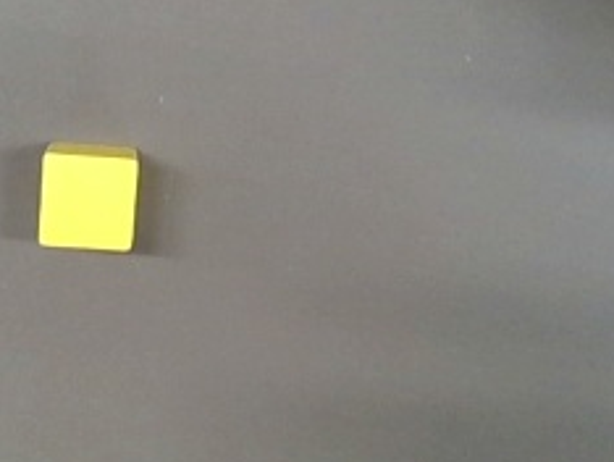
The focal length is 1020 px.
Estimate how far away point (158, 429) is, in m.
0.603
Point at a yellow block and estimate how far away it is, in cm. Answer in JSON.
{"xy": [90, 182], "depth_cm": 53.4}
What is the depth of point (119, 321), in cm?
59.3
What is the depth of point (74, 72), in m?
0.573
